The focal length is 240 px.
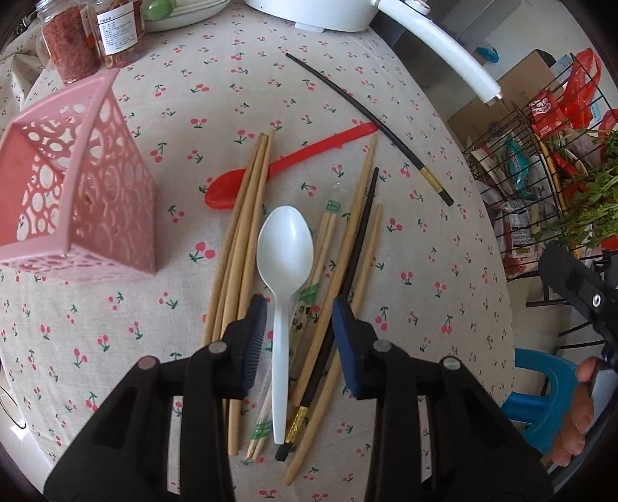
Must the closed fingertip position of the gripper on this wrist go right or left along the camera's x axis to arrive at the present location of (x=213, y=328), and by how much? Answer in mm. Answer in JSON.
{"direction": "left", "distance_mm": 51}

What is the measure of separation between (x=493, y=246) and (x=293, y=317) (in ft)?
0.867

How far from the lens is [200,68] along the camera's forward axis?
0.176 metres

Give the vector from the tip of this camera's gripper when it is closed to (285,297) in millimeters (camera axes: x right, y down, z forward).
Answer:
(-8, 0, 15)

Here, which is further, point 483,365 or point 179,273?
point 483,365

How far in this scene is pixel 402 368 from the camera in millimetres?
62

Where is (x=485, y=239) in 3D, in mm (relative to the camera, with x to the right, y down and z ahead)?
(221, -4, 218)

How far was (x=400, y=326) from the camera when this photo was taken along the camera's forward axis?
167 millimetres

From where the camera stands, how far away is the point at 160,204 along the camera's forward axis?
0.468 feet

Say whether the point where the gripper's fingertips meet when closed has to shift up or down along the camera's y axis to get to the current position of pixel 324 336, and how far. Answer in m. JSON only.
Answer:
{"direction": "down", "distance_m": 0.026}

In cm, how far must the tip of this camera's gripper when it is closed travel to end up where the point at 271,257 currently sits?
3.6

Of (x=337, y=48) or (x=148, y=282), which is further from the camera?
(x=337, y=48)

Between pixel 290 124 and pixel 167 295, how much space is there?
164mm

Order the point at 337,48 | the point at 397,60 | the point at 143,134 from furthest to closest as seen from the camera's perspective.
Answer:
the point at 397,60
the point at 337,48
the point at 143,134

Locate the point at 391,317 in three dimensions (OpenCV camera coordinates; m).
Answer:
(0.071, 0.058, 0.167)

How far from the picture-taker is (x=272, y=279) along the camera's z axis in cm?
14.7

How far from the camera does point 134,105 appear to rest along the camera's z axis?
15.0 centimetres

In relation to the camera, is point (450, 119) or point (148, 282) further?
point (450, 119)

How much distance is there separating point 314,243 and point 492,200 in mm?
389

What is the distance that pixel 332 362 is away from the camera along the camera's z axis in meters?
0.147

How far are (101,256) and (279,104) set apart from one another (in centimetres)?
18.8

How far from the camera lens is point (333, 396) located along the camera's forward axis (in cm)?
14.1

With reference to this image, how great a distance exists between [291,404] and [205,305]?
0.282ft

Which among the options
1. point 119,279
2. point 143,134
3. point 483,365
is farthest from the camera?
point 483,365

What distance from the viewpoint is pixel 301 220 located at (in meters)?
0.145

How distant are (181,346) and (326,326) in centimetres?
9.4

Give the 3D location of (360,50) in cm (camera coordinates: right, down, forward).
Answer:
(8.9, -27.8, 25.2)
